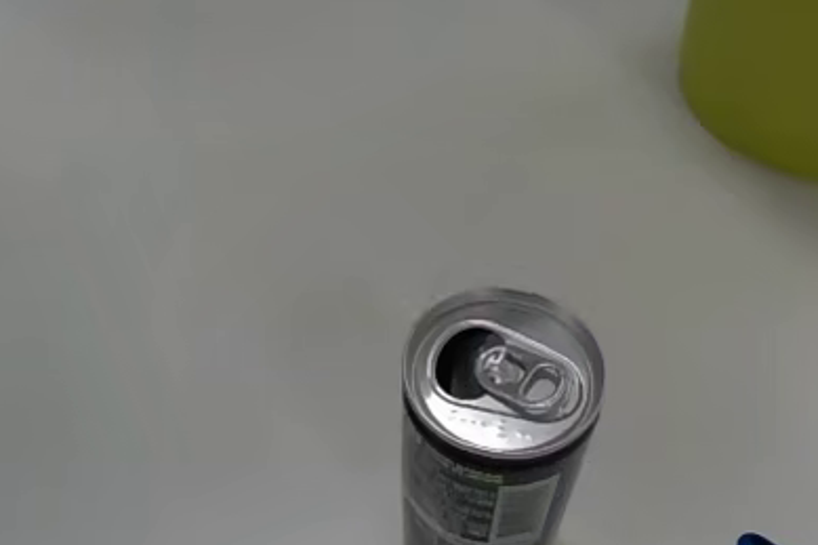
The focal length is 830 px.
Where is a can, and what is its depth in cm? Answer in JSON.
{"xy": [499, 419], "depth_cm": 20.2}
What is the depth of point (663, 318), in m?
0.351
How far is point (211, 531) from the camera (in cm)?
28.4
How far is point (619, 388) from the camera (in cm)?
32.8
